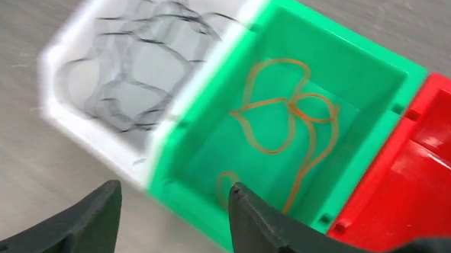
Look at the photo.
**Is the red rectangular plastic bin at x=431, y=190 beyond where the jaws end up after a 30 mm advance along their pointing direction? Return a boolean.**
true

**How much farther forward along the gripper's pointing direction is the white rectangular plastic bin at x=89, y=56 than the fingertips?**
Something like 159 mm.

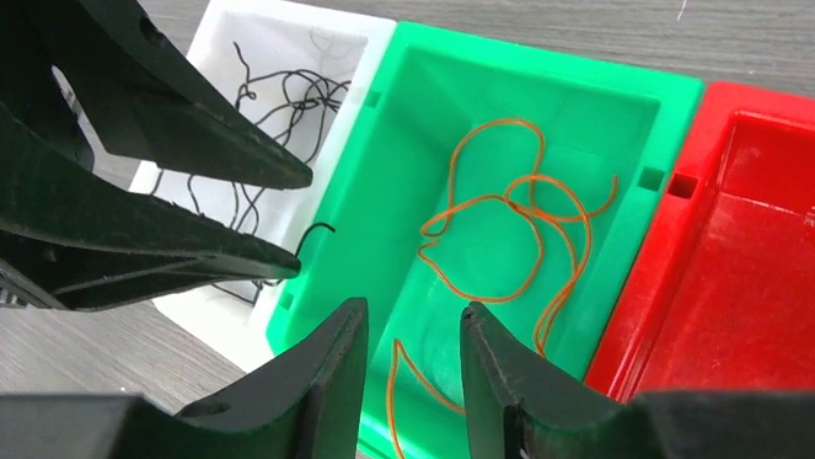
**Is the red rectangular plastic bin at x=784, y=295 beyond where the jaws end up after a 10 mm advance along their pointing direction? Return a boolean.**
true

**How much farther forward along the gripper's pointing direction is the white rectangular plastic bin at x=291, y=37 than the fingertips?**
Something like 166 mm.

